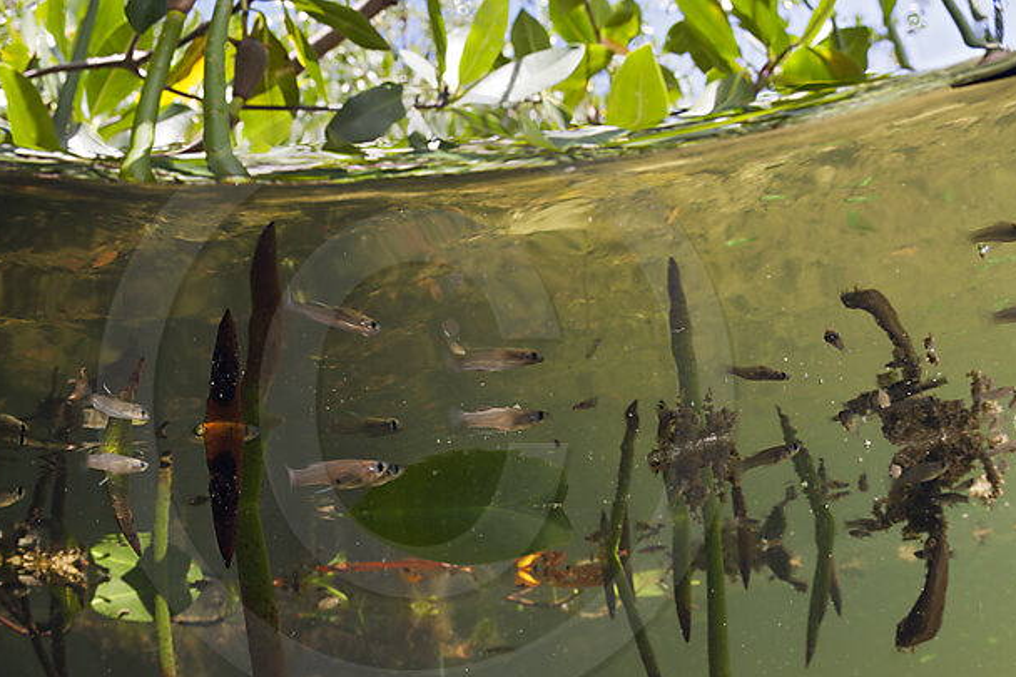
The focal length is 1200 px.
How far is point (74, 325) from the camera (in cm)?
57.0
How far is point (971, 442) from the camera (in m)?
0.566
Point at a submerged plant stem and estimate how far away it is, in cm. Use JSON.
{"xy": [721, 646], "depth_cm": 56.9}
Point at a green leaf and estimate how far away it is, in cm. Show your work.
Location: (470, 507)
Edges: (348, 510), (562, 502)
Size in the image = sqrt((562 - 348)^2 + (510 - 502)^2) = 214 px
True size ≈ 9.5 cm
Depth = focal length * true size / size in the image = 1200 * 9.5 / 214 = 53.3 cm
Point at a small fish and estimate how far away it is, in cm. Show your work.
Location: (345, 473)
Edges: (288, 473), (401, 470)
Size in the image = sqrt((401 - 288)^2 + (473 - 470)^2) = 113 px
True size ≈ 5.0 cm
Depth = focal length * true size / size in the image = 1200 * 5.0 / 113 = 53.1 cm
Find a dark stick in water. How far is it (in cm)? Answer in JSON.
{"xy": [258, 542], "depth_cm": 50.6}
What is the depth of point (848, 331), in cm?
58.4
